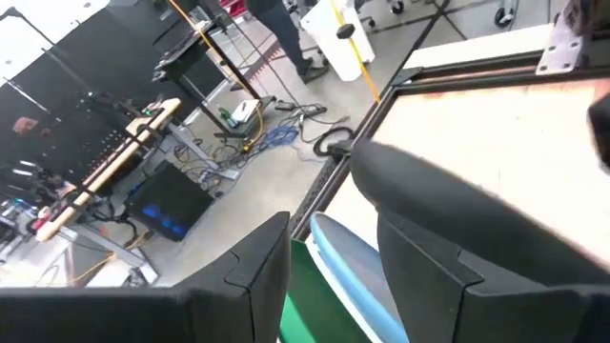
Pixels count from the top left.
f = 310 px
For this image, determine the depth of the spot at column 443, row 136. around 0.603m
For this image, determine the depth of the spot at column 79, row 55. around 2.581m
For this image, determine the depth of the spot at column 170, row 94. around 3.077m
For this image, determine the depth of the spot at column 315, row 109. around 2.955m
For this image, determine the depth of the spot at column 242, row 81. around 3.220m
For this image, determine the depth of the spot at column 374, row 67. around 2.906m
